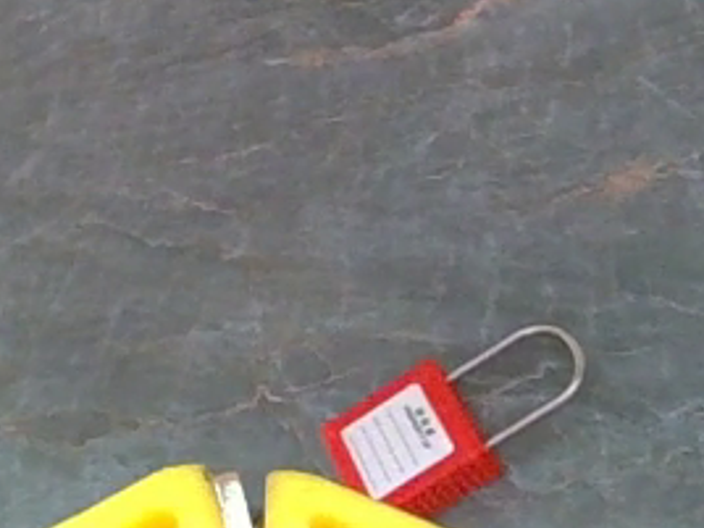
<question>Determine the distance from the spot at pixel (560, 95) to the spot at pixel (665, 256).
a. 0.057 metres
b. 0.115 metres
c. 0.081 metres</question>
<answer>c.</answer>
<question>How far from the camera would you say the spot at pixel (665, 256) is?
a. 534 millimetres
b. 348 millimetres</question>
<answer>b.</answer>
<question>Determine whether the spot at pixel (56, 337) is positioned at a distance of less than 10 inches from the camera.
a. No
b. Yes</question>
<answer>a.</answer>
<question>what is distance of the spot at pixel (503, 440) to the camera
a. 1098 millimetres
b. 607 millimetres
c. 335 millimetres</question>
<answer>c.</answer>
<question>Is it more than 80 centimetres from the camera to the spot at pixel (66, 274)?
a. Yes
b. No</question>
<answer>b.</answer>
